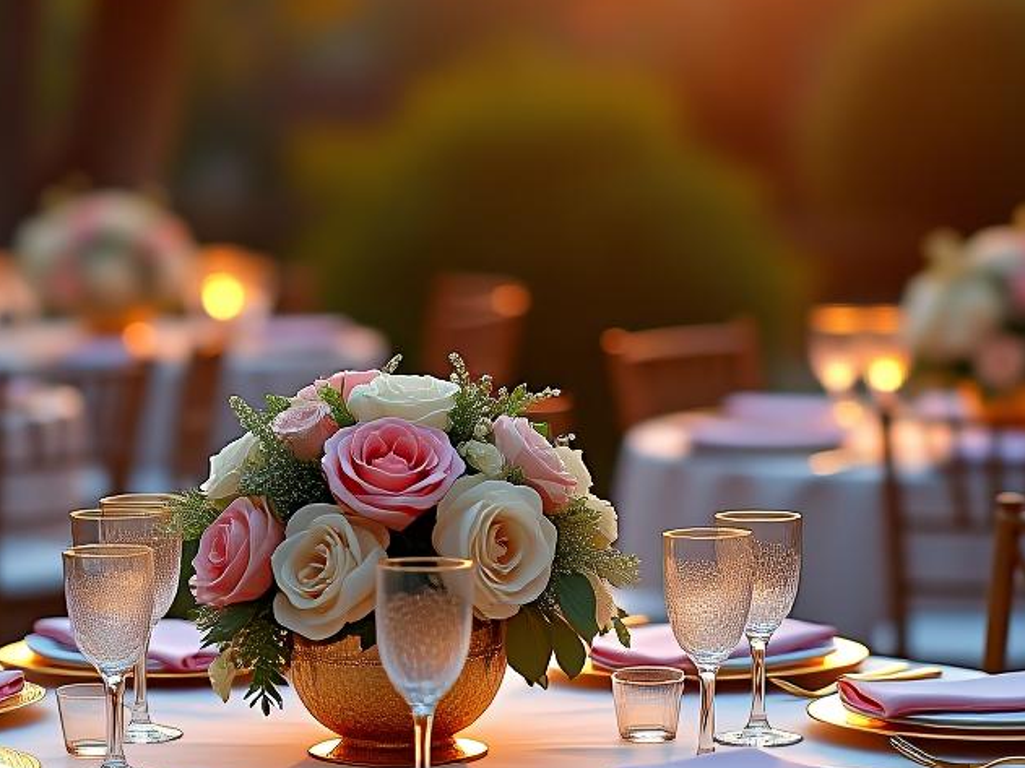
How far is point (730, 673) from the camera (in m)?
2.89
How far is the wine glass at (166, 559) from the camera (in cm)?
242.6
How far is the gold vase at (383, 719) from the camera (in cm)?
247.1
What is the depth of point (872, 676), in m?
2.83
